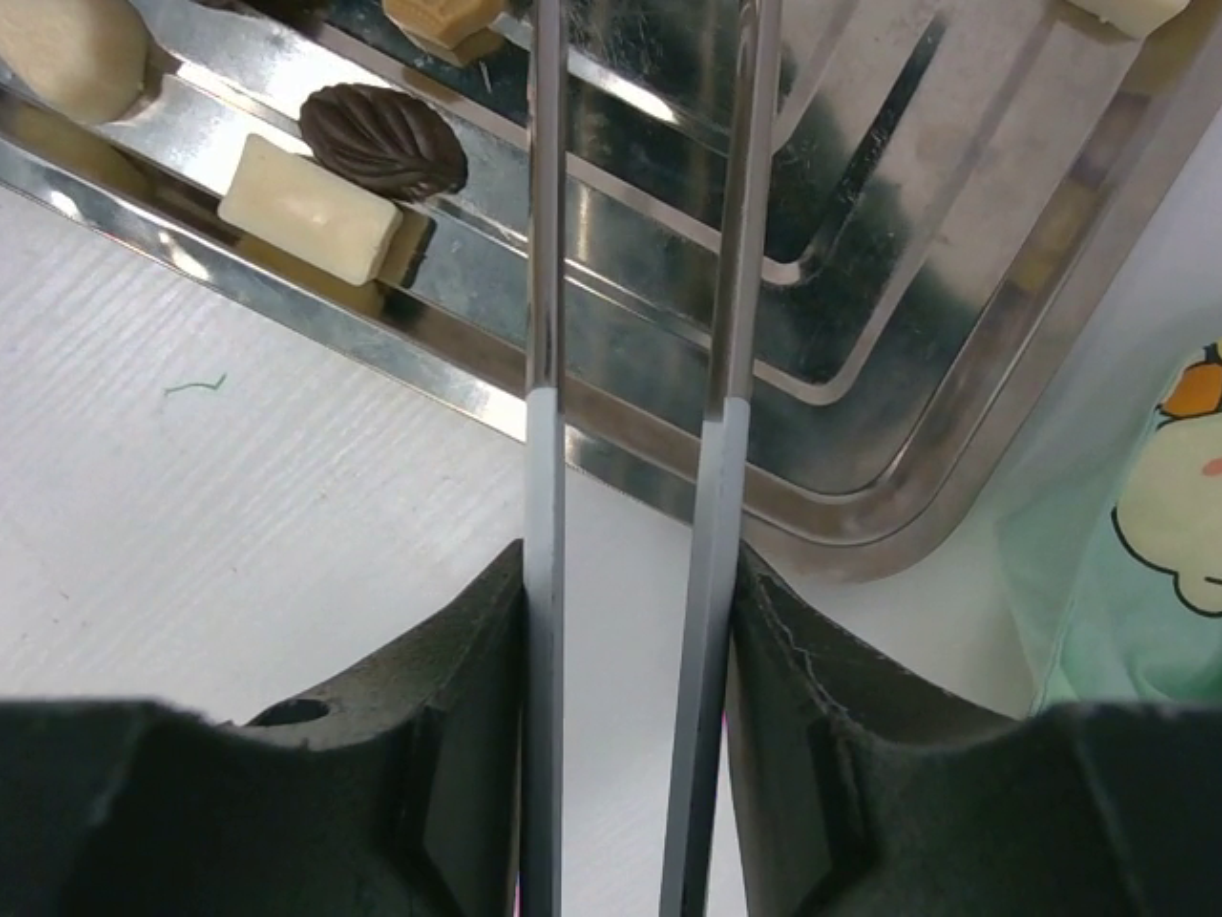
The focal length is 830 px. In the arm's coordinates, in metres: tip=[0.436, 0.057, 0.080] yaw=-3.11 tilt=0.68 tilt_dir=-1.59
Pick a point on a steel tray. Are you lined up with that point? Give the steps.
Steel tray: at (988, 125)
Going straight down, the gripper lands at: (621, 479)
Error right in the image ~ 0.090 m
Error up in the image ~ 0.085 m
Image right, in the arm's axes = (cos(yaw), sin(yaw)) = (cos(-3.11), sin(-3.11)) = (-1.000, -0.032)
Image up, in the arm's axes = (-sin(yaw), cos(yaw)) = (0.032, -1.000)
Move = error right * image right + error up * image up = 0.090 * (-1.000, -0.032) + 0.085 * (0.032, -1.000) = (-0.087, -0.088) m
Goal = tip + move = (0.436, 0.057) + (-0.087, -0.088) = (0.349, -0.031) m
Distance to move = sqrt((-0.087)**2 + (-0.088)**2) = 0.124 m
Lined up (within 0.02 m)? 0.124 >= 0.02, so no
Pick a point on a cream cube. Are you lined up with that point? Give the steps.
Cream cube: at (294, 205)
Going straight down, the gripper lands at: (621, 479)
Error right in the image ~ -0.074 m
Error up in the image ~ 0.065 m
Image right, in the arm's axes = (cos(yaw), sin(yaw)) = (cos(-3.11), sin(-3.11)) = (-1.000, -0.032)
Image up, in the arm's axes = (-sin(yaw), cos(yaw)) = (0.032, -1.000)
Move = error right * image right + error up * image up = -0.074 * (-1.000, -0.032) + 0.065 * (0.032, -1.000) = (0.076, -0.063) m
Goal = tip + move = (0.436, 0.057) + (0.076, -0.063) = (0.512, -0.006) m
Distance to move = sqrt(0.076**2 + (-0.063)**2) = 0.099 m
Lined up (within 0.02 m)? 0.099 >= 0.02, so no
